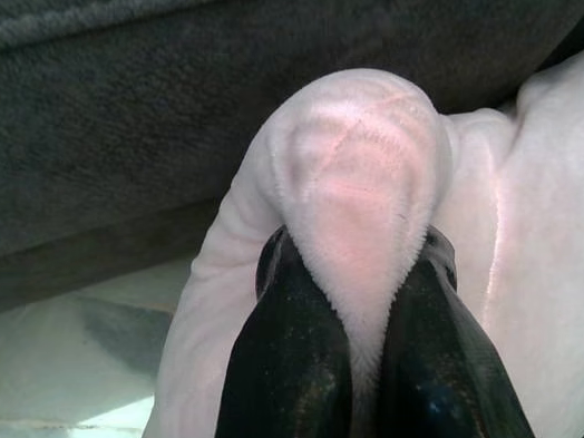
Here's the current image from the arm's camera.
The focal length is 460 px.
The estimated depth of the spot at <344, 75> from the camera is 0.096 m.
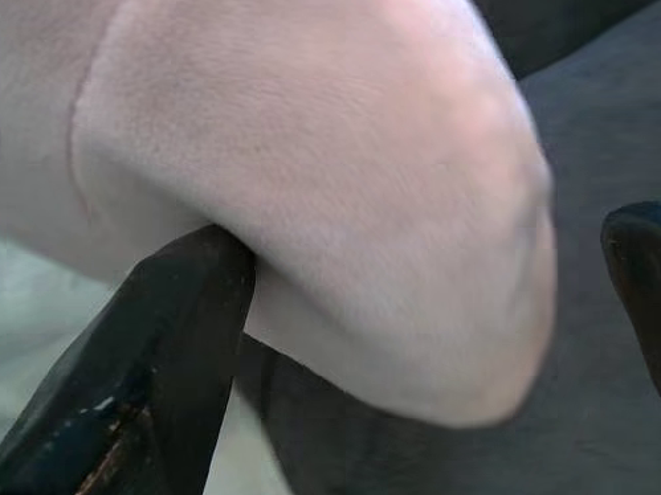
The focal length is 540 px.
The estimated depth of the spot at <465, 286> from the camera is 0.092 m.
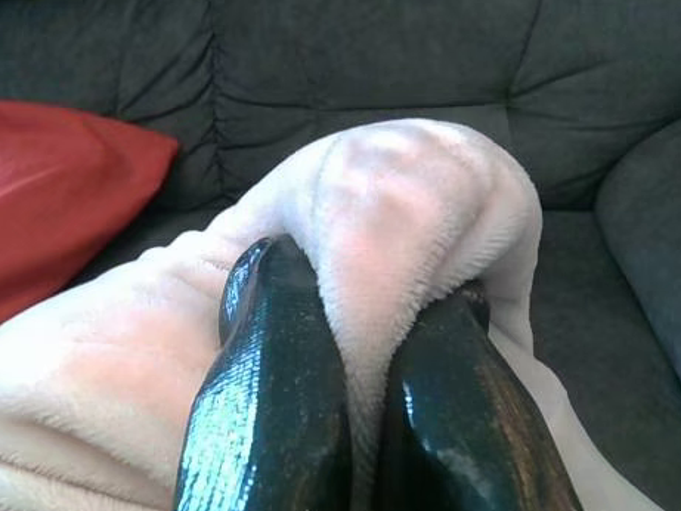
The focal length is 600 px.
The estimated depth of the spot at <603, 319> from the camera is 0.562 m.
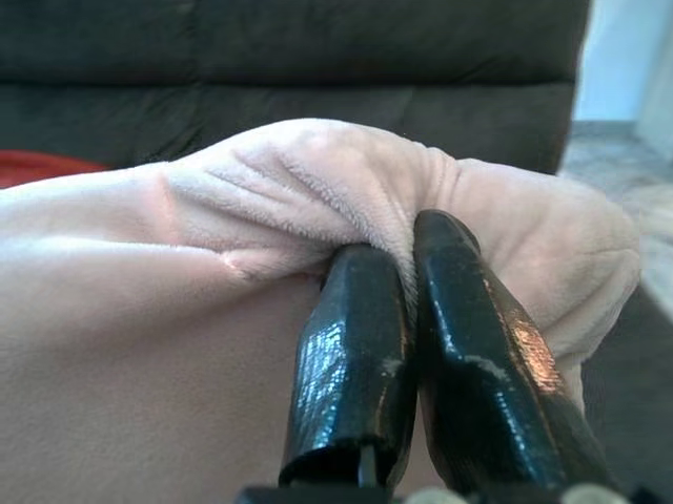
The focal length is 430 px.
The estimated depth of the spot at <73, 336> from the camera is 0.080 m.
